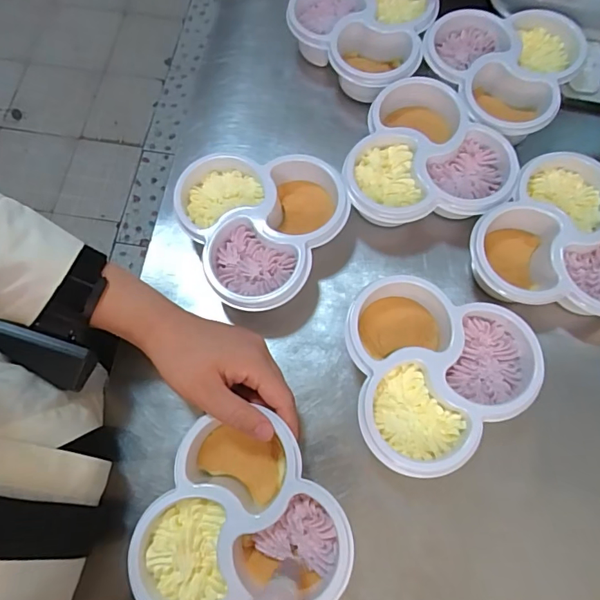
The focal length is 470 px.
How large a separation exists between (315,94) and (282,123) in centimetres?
4.9

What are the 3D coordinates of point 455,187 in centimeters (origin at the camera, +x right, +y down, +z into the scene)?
(13.3, -9.6, 39.8)

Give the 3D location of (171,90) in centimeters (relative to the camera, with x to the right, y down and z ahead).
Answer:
(-38.6, -62.9, 139.7)

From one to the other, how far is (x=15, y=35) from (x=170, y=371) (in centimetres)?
165.3

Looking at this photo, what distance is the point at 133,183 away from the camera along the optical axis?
130.9cm

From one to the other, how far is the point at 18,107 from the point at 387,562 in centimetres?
156.8

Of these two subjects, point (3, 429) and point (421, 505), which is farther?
point (421, 505)

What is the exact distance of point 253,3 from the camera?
50.8 centimetres

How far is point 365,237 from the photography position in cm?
43.0

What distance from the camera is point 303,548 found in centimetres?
31.7

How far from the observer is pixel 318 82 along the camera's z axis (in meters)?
0.471

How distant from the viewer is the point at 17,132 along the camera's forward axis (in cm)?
135.4

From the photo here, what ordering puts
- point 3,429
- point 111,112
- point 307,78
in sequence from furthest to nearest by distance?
point 111,112 > point 307,78 > point 3,429

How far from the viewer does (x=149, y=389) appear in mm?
381

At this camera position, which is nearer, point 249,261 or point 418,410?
point 418,410

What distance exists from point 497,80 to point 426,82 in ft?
0.234

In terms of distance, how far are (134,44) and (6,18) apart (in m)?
0.446

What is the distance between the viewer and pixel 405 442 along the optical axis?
1.097 ft

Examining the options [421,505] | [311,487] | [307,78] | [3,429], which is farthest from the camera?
[307,78]

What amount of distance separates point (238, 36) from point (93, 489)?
44.3cm

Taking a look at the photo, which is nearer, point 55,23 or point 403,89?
point 403,89

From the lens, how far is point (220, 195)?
0.404 metres

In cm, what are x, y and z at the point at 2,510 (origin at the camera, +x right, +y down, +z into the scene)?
(-16.4, 11.6, 25.6)
